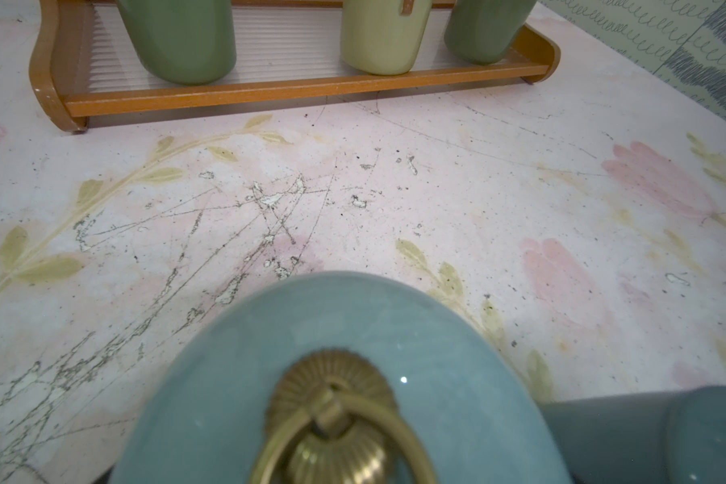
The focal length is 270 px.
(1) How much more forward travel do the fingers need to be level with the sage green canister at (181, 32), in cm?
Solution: 15.8 centimetres forward.
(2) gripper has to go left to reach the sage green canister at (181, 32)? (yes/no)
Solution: Yes
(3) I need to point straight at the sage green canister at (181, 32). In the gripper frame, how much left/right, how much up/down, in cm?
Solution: 10.2 centimetres left / 11.9 centimetres up.
